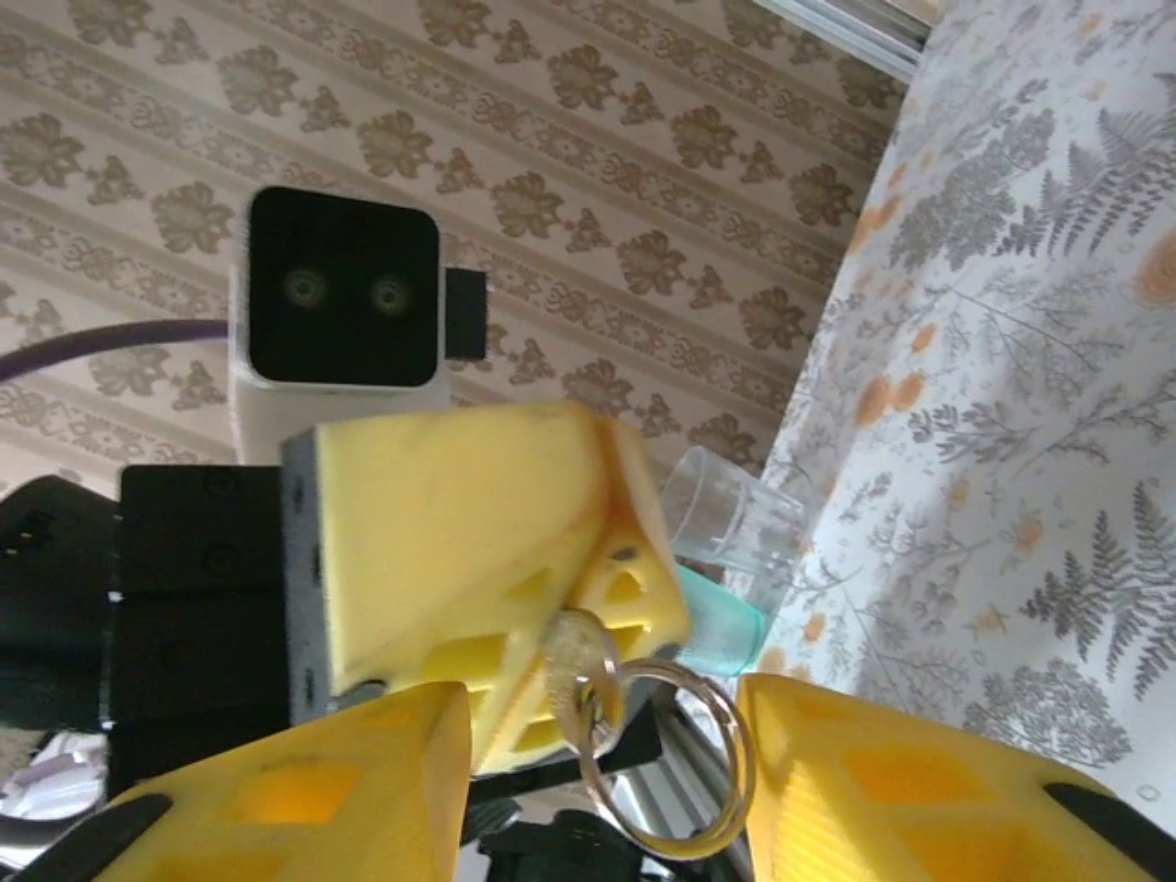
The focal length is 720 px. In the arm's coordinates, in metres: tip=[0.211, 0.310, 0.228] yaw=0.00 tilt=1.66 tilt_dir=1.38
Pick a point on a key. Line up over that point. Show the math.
Key: pixel (572, 647)
Going straight down, the gripper lands at: (602, 713)
Offset right in the picture ≈ 0.008 m (as if seen from straight overhead; perspective puts the point's pixel left of the landing spot)
Offset up in the picture ≈ -0.002 m
Picture right, in the arm's axes = (cos(yaw), sin(yaw)) = (cos(0.00), sin(0.00)) = (1.000, 0.000)
Picture up, in the arm's axes = (-sin(yaw), cos(yaw)) = (0.000, 1.000)
Move = offset right × picture right + offset up × picture up = 0.008 × (1.000, 0.000) + (-0.002) × (0.000, 1.000) = (0.008, -0.002) m
New position = tip + move = (0.211, 0.310) + (0.008, -0.002) = (0.219, 0.308) m
Distance to move = √(0.008² + (-0.002)²) = 0.008 m
Already lined up (within 0.02 m)? 0.008 < 0.02, so yes
